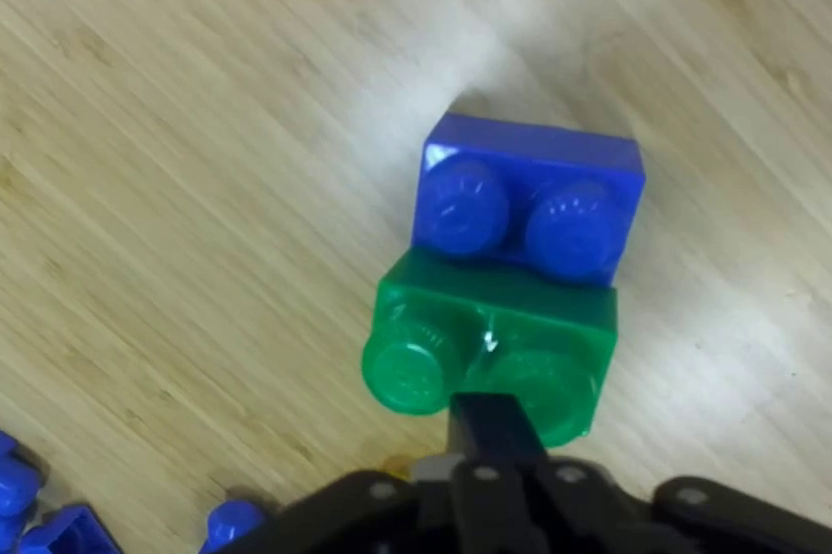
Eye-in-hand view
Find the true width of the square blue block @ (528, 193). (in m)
About 0.060m.
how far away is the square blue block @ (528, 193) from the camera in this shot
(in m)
Estimated at 0.209m.
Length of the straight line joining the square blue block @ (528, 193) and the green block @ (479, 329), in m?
~0.044m
